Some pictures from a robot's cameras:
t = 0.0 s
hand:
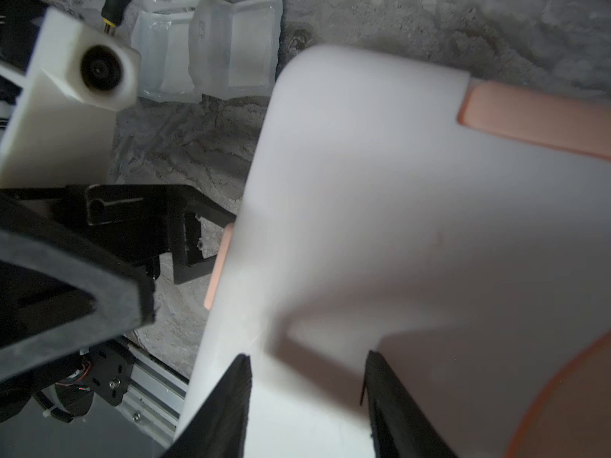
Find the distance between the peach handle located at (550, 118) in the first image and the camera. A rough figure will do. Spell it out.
Seventy-six millimetres.

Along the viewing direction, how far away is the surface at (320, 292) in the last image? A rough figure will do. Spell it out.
Ninety-seven millimetres.

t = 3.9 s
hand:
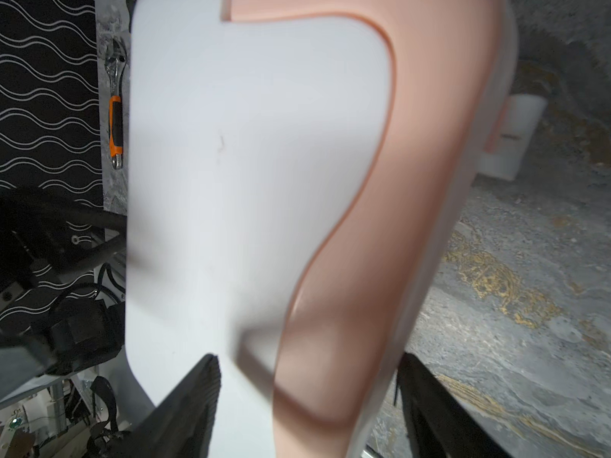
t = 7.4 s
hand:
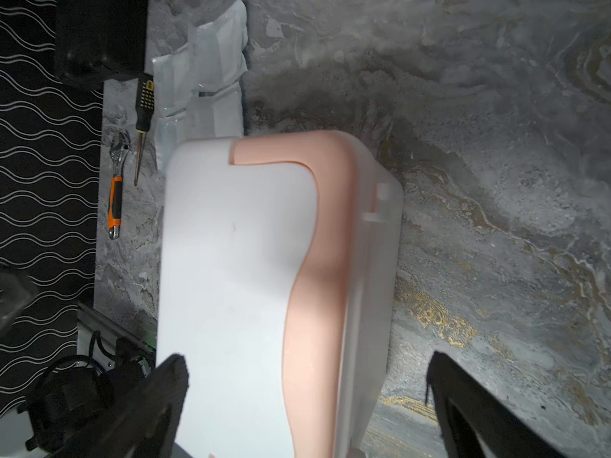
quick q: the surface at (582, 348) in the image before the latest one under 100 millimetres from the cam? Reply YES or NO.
NO.

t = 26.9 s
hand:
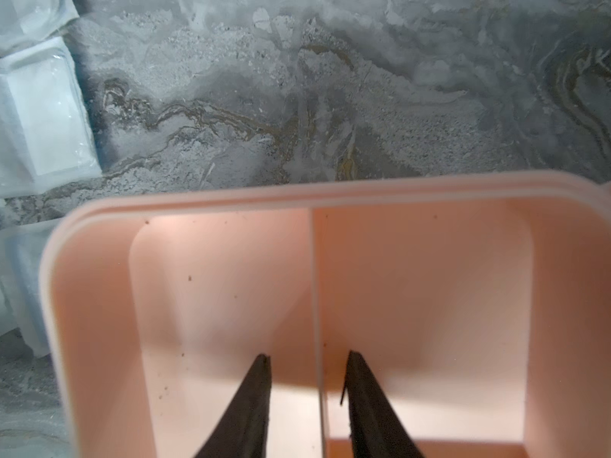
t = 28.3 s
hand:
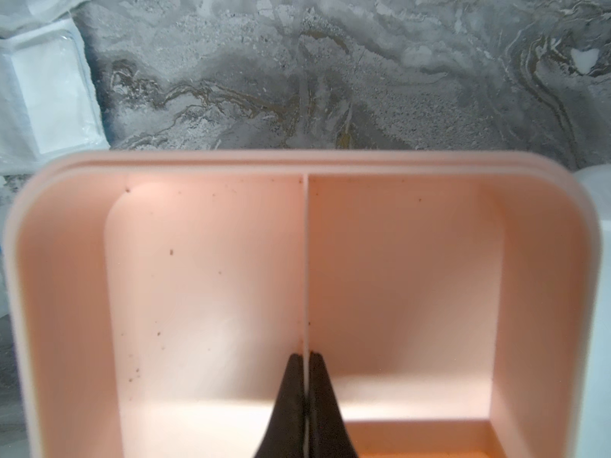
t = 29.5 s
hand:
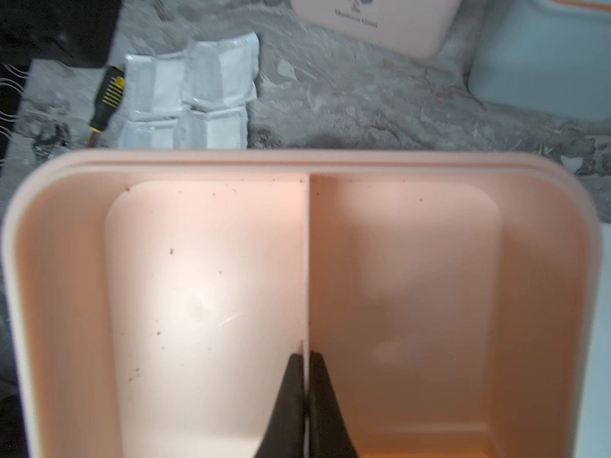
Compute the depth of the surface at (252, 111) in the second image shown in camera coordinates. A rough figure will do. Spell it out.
Seventy-seven millimetres.

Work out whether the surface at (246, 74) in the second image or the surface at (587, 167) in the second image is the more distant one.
The surface at (587, 167) in the second image.

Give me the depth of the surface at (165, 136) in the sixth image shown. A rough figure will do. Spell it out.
Three hundred seventy millimetres.

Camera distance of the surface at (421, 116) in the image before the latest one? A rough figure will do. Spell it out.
Two hundred three millimetres.

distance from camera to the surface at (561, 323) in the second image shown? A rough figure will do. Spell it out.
One hundred sixty-two millimetres.

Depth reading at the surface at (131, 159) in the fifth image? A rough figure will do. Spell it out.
Eighty millimetres.

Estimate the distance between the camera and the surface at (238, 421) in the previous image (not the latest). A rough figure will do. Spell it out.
One hundred twenty millimetres.

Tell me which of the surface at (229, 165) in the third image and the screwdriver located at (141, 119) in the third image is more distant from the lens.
The screwdriver located at (141, 119) in the third image.

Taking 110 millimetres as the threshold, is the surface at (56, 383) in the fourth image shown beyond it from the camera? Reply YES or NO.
YES.

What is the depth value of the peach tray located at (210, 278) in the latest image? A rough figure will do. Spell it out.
One hundred eight millimetres.

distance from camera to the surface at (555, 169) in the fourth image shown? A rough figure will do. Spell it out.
One hundred seventy-four millimetres.

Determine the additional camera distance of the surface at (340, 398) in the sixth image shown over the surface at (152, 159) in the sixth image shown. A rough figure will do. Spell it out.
Forty-three millimetres.

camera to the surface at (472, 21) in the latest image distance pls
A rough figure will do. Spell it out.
Three hundred seventeen millimetres.

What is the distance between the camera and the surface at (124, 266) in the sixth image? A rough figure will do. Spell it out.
One hundred six millimetres.

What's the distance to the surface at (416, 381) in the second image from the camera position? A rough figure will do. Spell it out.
Seventy-nine millimetres.

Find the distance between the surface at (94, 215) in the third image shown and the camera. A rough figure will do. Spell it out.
Six hundred thirty-three millimetres.

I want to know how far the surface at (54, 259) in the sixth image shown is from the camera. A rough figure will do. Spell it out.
Eighty-eight millimetres.

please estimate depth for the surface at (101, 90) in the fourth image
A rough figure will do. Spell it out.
One hundred ninety-five millimetres.

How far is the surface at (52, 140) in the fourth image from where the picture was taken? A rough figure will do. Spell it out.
Two hundred one millimetres.

